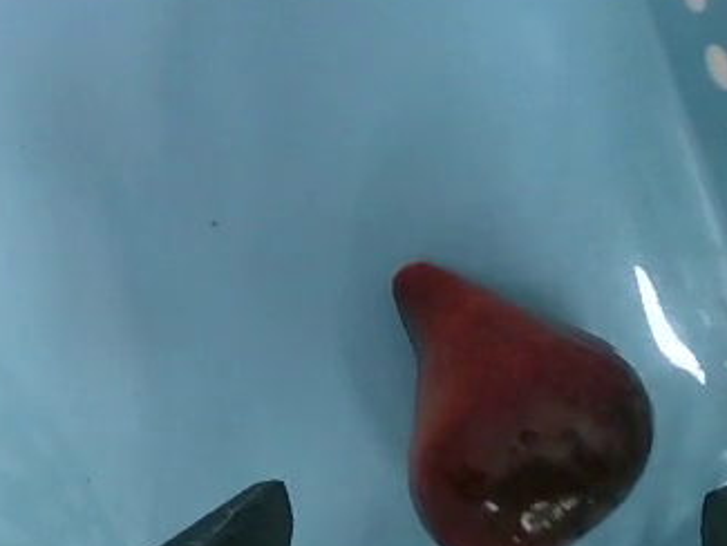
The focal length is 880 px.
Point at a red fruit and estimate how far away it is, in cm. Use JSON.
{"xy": [533, 435], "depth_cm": 15.3}
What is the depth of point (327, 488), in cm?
19.2
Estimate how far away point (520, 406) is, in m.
0.15
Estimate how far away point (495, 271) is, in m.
0.18
